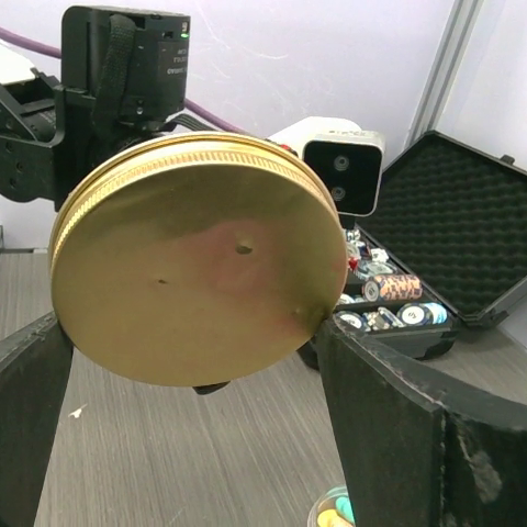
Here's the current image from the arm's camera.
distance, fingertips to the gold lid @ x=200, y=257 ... 1.5 inches
